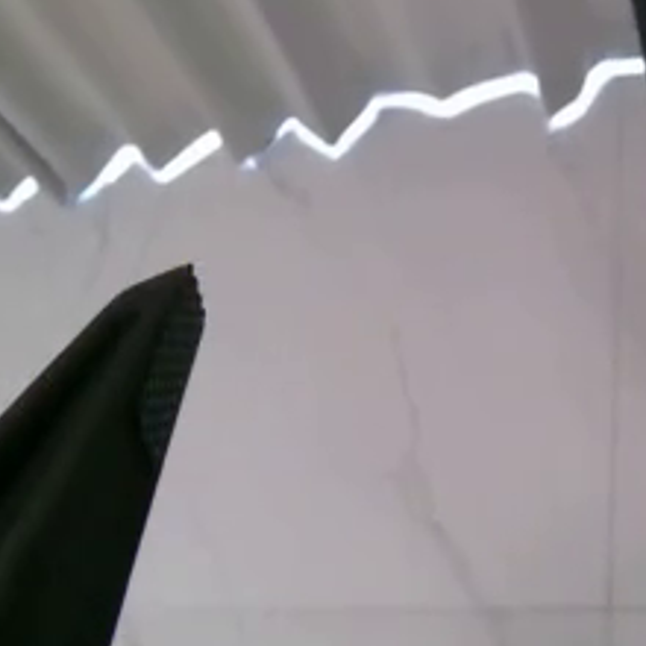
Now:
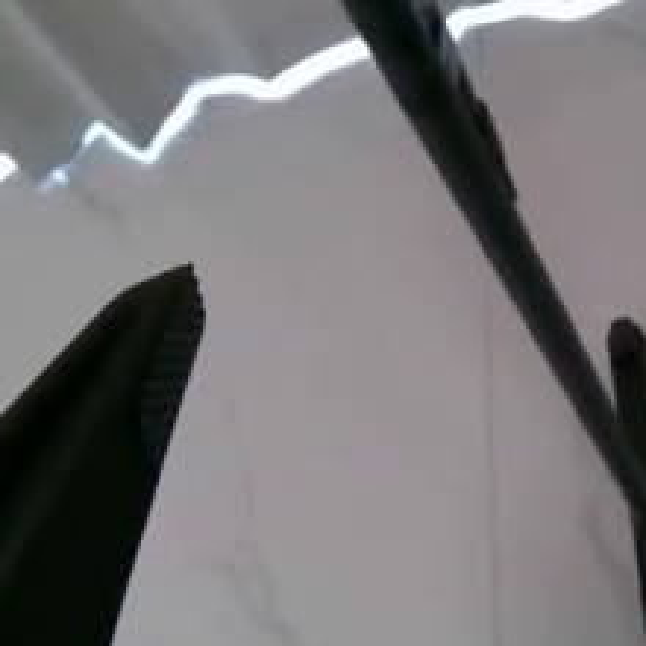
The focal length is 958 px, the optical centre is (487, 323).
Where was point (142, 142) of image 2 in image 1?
[331, 139]
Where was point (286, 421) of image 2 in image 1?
[446, 374]
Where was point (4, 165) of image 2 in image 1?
[209, 144]
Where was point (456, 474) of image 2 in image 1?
[585, 427]
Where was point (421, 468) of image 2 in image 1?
[556, 420]
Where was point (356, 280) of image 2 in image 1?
[508, 269]
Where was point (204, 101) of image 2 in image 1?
[383, 111]
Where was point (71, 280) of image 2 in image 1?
[265, 245]
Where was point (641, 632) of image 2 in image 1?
out of view
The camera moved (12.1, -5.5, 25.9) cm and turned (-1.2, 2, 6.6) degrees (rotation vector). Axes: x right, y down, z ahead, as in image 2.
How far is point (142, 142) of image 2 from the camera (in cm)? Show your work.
Match in image 1: (331, 139)
Lens distortion: small
Corrected for the turn = (331, 139) rotated by (1.2, -2, -6.6) degrees = (274, 138)
Shift in x = 274 - 142 = 132 px
Pixels from centre = 274 - 487 = -213 px
Depth = (focal length * move right - pixels from centre * move ahead) / shift = (958 * 12.1 - (-213) * 25.9) / 132 = (11591.8 - (-5516.7)) / 132 = 17108.5 / 132 = 129.6 cm
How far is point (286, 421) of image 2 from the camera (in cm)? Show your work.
Match in image 1: (446, 374)
Lens distortion: small
Corrected for the turn = (446, 374) rotated by (1.2, -2, -6.6) degrees = (418, 360)
Shift in x = 418 - 286 = 132 px
Pixels from centre = 418 - 487 = -69 px
Depth = (focal length * move right - pixels from centre * move ahead) / shift = (958 * 12.1 - (-69) * 25.9) / 132 = (11591.8 - (-1787.1)) / 132 = 13378.9 / 132 = 101.4 cm
